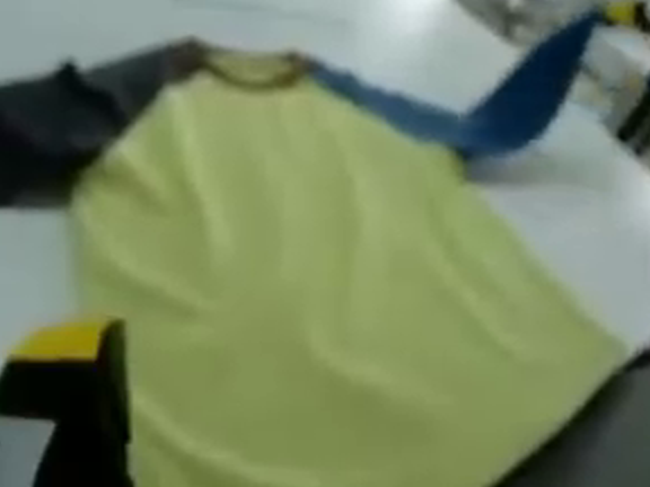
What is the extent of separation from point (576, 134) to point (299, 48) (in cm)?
47.2

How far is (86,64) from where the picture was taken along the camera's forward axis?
1.197 feet

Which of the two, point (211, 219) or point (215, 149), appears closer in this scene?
point (211, 219)

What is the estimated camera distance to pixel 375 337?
296mm

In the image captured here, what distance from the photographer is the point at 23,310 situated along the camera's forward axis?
218mm

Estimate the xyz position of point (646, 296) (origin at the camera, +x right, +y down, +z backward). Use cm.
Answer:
(33.3, 7.6, -43.0)

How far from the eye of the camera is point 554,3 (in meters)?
3.295

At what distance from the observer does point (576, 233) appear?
0.472 metres

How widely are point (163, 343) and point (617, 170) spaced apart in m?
0.696

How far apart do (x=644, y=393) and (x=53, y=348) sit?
409 millimetres

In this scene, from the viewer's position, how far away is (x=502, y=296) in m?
0.360

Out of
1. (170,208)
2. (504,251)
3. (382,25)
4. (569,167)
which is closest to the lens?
(170,208)

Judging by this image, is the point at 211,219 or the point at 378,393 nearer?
the point at 378,393

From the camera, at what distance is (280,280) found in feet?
0.983

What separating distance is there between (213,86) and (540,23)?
148.96 inches

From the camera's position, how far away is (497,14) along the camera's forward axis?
140.89 inches

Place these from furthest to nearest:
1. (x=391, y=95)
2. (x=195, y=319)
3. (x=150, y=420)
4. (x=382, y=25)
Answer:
(x=382, y=25) → (x=391, y=95) → (x=195, y=319) → (x=150, y=420)

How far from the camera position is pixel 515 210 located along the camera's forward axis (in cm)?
45.9

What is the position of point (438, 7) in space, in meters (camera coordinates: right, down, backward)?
(0.236, -0.496, -0.910)

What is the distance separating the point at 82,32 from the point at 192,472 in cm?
39.1

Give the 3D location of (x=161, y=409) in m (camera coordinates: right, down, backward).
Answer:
(-0.080, 0.083, -0.215)

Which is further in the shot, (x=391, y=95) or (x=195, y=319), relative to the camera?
(x=391, y=95)

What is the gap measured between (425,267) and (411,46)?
1.501 ft
